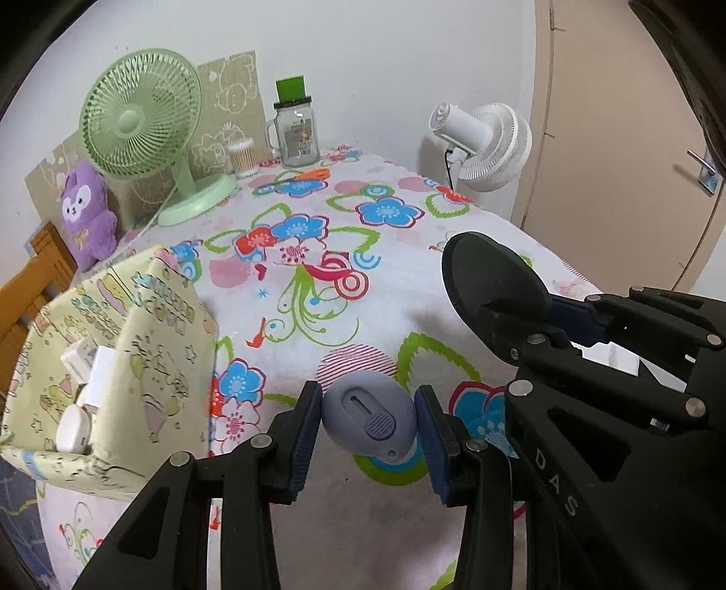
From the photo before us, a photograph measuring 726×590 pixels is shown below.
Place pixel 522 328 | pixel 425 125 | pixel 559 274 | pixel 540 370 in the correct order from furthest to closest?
pixel 425 125, pixel 559 274, pixel 522 328, pixel 540 370

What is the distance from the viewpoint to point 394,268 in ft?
0.846

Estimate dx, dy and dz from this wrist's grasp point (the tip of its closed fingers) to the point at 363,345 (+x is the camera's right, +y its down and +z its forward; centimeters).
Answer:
(-0.2, -1.4, 7.6)

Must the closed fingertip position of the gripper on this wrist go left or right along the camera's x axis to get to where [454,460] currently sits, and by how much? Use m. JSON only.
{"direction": "right", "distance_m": 0.025}

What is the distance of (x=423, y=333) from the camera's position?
209 millimetres

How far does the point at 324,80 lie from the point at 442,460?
0.724 meters

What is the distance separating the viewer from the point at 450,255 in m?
0.135

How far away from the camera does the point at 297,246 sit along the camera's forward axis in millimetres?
293

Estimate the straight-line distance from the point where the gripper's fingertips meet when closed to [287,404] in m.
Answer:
0.075

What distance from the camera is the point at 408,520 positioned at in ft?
0.412

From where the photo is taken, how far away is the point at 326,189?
388 millimetres

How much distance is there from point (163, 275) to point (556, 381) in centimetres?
20.4

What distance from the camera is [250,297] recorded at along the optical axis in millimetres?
246

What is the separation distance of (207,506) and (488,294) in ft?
0.447

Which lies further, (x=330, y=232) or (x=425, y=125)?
(x=425, y=125)

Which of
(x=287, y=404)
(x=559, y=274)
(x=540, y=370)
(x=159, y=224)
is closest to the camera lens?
(x=540, y=370)

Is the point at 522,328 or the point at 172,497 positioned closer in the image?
the point at 172,497

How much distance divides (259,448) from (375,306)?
0.558 feet

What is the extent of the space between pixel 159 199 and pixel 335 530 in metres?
0.666

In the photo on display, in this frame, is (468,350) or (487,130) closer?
(468,350)

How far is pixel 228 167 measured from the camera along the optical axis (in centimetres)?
50.5

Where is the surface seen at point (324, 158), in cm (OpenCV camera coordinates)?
(-8.5, -32.2, 49.8)

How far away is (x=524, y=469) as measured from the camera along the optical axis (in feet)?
0.196

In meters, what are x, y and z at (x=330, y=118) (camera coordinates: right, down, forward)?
(-0.087, -0.483, 0.550)

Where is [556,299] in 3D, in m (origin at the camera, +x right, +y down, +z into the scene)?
(0.085, -0.008, 0.103)

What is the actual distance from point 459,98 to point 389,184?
2.052 feet

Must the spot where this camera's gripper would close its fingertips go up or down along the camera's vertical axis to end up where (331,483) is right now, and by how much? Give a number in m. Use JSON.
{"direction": "down", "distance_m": 0.063}
